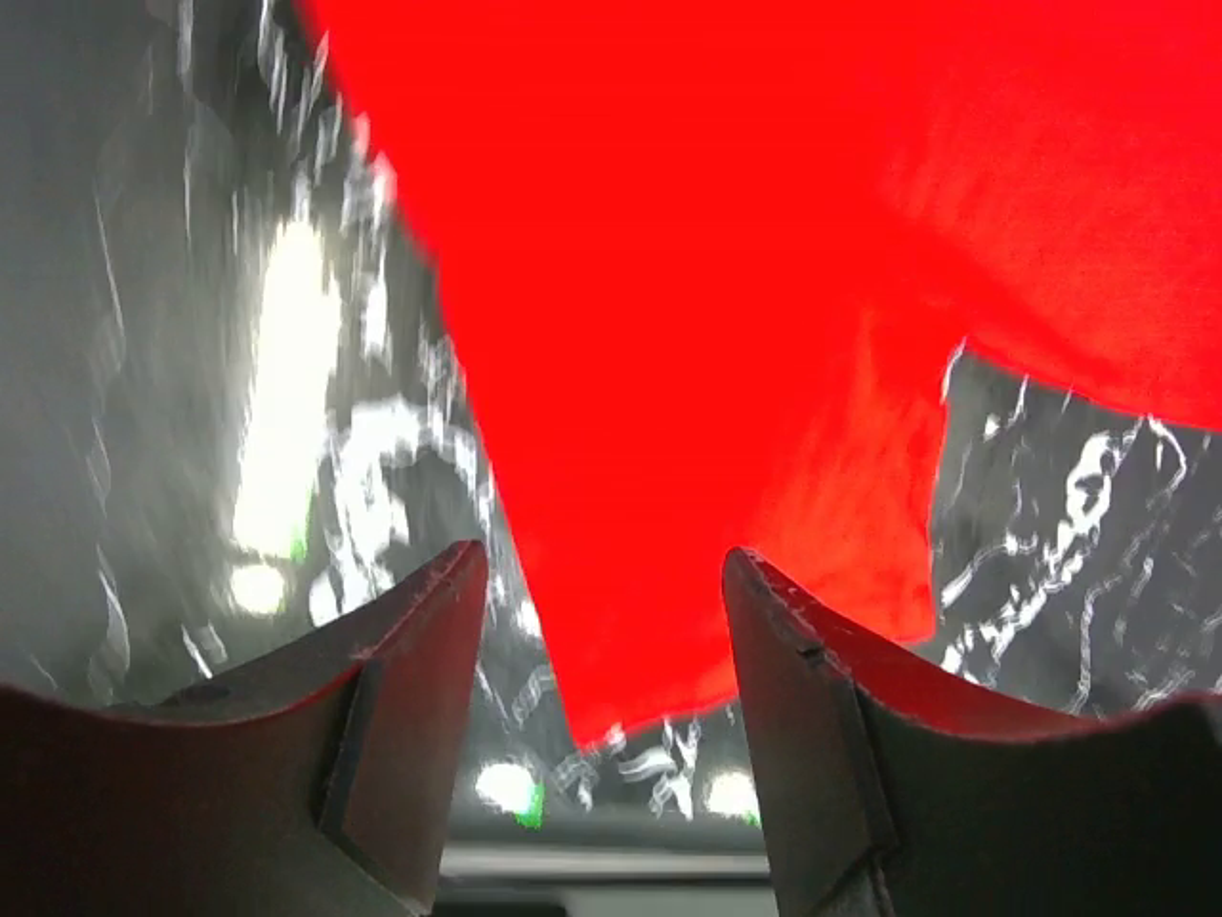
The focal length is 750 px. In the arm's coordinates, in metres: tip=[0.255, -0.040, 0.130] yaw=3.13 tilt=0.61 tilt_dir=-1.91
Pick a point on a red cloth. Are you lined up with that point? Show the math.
Red cloth: pixel (718, 228)
Going straight down, the gripper lands at: (531, 423)
Gap right in the picture: about 0.065 m
Gap up in the picture: about 0.067 m
Picture right, in the arm's axes = (cos(yaw), sin(yaw)) = (cos(3.13), sin(3.13)) = (-1.000, 0.012)
Picture up, in the arm's axes = (-sin(yaw), cos(yaw)) = (-0.012, -1.000)
Move = gap right * picture right + gap up * picture up = 0.065 * (-1.000, 0.012) + 0.067 * (-0.012, -1.000) = (-0.066, -0.066) m
Target = tip + move = (0.255, -0.040) + (-0.066, -0.066) = (0.189, -0.106) m
Distance to move = sqrt((-0.066)^2 + (-0.066)^2) = 0.093 m
Lined up (within 0.02 m)? 0.093 >= 0.02, so no
